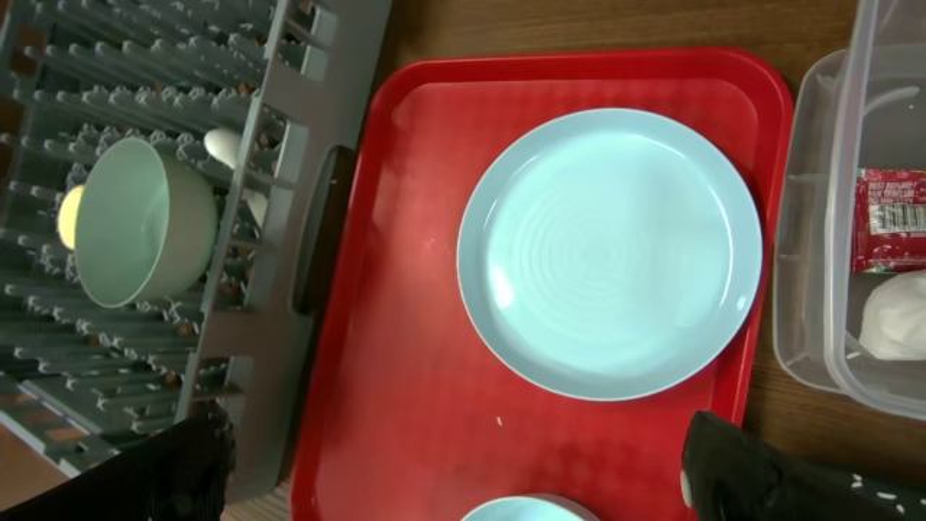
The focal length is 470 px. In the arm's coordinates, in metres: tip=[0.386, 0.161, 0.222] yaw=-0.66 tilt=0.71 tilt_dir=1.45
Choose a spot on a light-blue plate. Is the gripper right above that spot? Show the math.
Light-blue plate: at (609, 248)
Spot straight below the gripper: (603, 369)
Gap right in the image ≈ 0.007 m
Gap up in the image ≈ 0.078 m
Image right, in the arm's axes = (cos(yaw), sin(yaw)) = (cos(-0.66), sin(-0.66)) = (0.790, -0.613)
Image up, in the arm's axes = (-sin(yaw), cos(yaw)) = (0.613, 0.790)
Move = gap right · image right + gap up · image up = 0.007 · (0.790, -0.613) + 0.078 · (0.613, 0.790) = (0.053, 0.057) m
New position = tip + move = (0.386, 0.161) + (0.053, 0.057) = (0.439, 0.218) m
Length of the move = √(0.053² + 0.057²) = 0.078 m
Lined up (within 0.02 m)? 0.078 ≥ 0.02, so no
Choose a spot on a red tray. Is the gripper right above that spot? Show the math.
Red tray: at (431, 436)
Spot straight below the gripper: (603, 369)
Gap right in the image ≈ -0.125 m
Gap up in the image ≈ -0.053 m
Image right, in the arm's axes = (cos(yaw), sin(yaw)) = (cos(-0.66), sin(-0.66)) = (0.790, -0.613)
Image up, in the arm's axes = (-sin(yaw), cos(yaw)) = (0.613, 0.790)
Move = gap right · image right + gap up · image up = -0.125 · (0.790, -0.613) + (-0.053) · (0.613, 0.790) = (-0.131, 0.035) m
New position = tip + move = (0.386, 0.161) + (-0.131, 0.035) = (0.255, 0.196) m
Length of the move = √((-0.131)² + 0.035²) = 0.136 m
Lined up (within 0.02 m)? 0.136 ≥ 0.02, so no
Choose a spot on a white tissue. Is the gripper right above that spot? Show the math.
White tissue: at (891, 339)
Spot straight below the gripper: (603, 369)
Gap right in the image ≈ 0.135 m
Gap up in the image ≈ 0.019 m
Image right, in the arm's axes = (cos(yaw), sin(yaw)) = (cos(-0.66), sin(-0.66)) = (0.790, -0.613)
Image up, in the arm's axes = (-sin(yaw), cos(yaw)) = (0.613, 0.790)
Move = gap right · image right + gap up · image up = 0.135 · (0.790, -0.613) + 0.019 · (0.613, 0.790) = (0.118, -0.068) m
New position = tip + move = (0.386, 0.161) + (0.118, -0.068) = (0.504, 0.093) m
Length of the move = √(0.118² + (-0.068)²) = 0.136 m
Lined up (within 0.02 m)? 0.136 ≥ 0.02, so no
